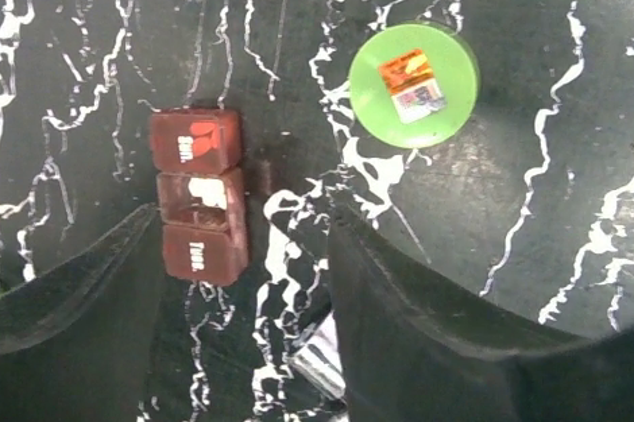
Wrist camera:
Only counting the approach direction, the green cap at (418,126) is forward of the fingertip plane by 7.0 cm.
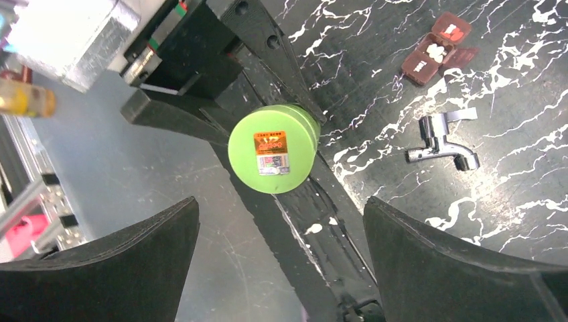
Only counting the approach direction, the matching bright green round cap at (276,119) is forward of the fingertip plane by 3.9 cm.
